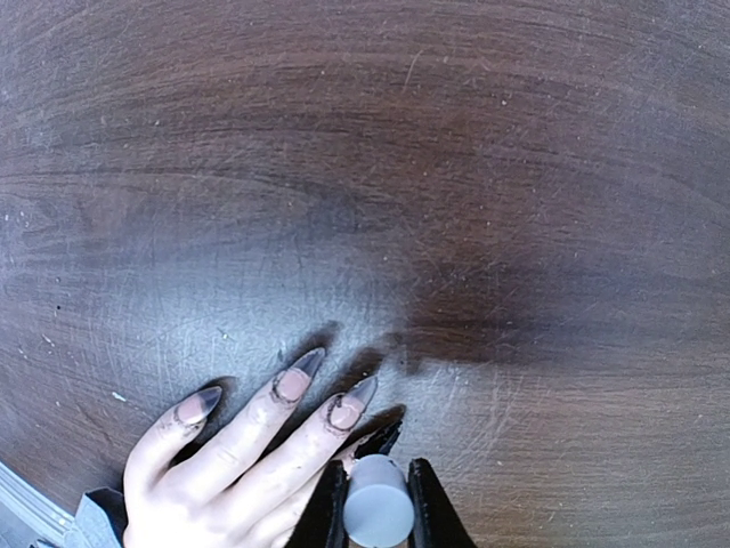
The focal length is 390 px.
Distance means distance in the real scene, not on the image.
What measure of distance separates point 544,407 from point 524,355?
23mm

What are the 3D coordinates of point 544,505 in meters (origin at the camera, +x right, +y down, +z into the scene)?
(0.074, 0.099, 0.132)

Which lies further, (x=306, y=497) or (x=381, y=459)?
(x=306, y=497)

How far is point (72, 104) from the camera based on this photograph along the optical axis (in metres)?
0.126

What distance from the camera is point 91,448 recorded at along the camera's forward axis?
185mm

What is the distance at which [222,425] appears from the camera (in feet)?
0.491

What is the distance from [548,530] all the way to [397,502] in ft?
0.400

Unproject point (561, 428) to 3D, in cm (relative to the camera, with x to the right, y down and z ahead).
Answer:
(7.0, 5.7, 12.2)

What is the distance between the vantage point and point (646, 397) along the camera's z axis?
0.113 meters

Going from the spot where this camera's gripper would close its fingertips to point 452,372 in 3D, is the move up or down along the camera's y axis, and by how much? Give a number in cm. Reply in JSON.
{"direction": "up", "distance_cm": 2.1}

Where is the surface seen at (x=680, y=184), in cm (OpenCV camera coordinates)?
(9.8, -2.8, 9.3)

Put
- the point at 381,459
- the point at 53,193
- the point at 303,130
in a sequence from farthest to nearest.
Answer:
the point at 53,193 > the point at 303,130 > the point at 381,459

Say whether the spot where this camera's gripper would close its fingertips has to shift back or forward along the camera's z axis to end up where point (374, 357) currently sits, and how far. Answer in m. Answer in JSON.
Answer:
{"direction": "forward", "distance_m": 0.035}

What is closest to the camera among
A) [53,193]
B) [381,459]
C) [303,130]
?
[381,459]

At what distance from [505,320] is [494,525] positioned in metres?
0.100

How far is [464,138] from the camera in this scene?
0.343 ft

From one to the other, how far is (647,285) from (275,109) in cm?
13.2

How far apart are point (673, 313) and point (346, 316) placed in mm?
113

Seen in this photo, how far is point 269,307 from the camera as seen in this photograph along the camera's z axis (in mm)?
130

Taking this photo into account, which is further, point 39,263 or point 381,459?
point 39,263

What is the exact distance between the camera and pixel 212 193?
0.123 metres

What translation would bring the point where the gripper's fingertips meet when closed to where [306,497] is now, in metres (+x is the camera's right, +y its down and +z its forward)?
(-0.026, 0.031, 0.037)

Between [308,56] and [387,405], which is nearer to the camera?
[308,56]

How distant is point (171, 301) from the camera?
0.454 feet

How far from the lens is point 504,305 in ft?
0.376

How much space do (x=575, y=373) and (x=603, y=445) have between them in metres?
0.039

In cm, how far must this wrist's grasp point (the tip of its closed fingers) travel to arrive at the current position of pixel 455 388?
4.5
